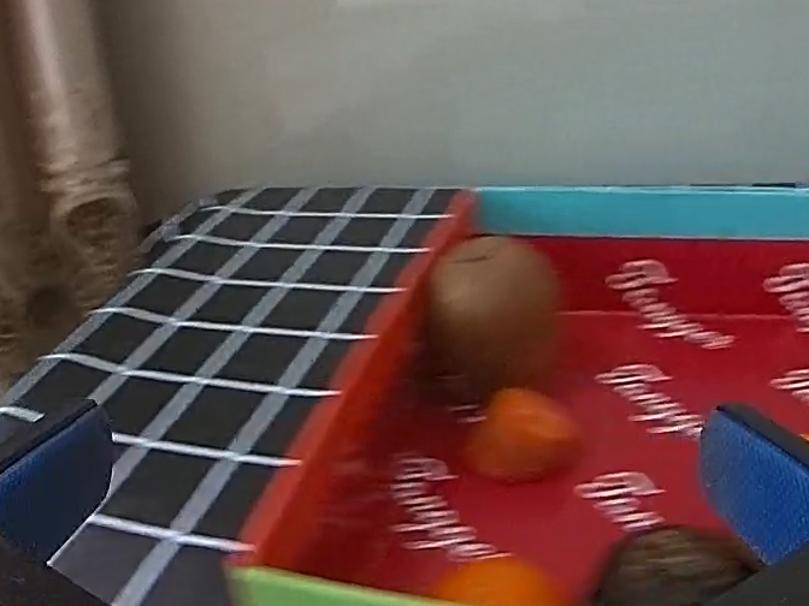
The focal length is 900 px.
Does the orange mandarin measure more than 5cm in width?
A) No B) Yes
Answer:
A
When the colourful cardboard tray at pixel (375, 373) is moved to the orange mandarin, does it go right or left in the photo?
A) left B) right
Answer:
B
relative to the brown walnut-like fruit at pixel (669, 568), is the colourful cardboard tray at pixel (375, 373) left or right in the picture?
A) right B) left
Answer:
B
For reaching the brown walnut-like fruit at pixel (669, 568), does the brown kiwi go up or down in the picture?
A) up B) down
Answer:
B
